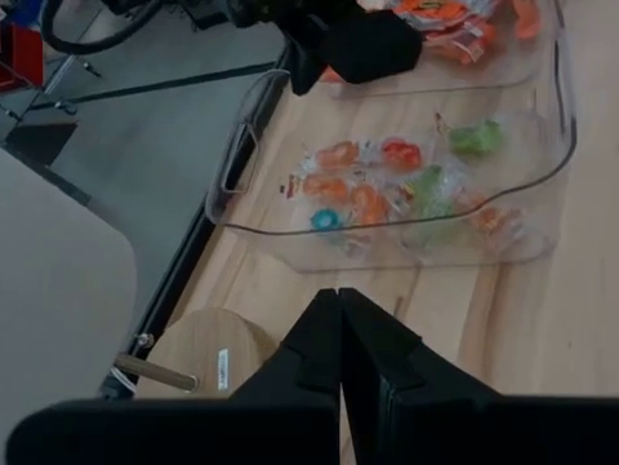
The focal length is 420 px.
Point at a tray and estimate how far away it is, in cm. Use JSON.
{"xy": [517, 178], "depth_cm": 32.8}
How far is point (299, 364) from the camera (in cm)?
6.6
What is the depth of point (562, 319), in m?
0.265
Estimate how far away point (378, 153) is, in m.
0.415
